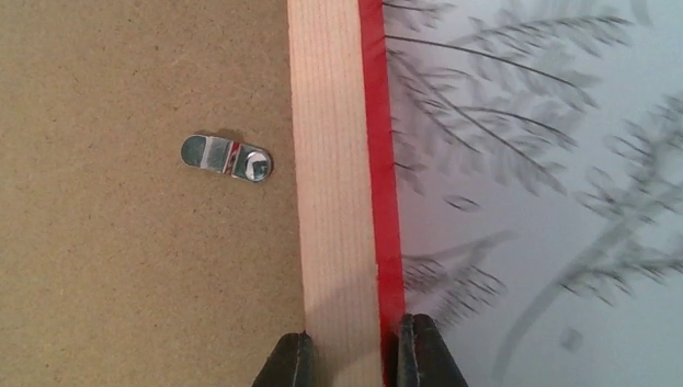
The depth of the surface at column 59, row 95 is 129 millimetres.
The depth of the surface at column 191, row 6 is 117 millimetres.
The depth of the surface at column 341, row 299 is 91 millimetres.
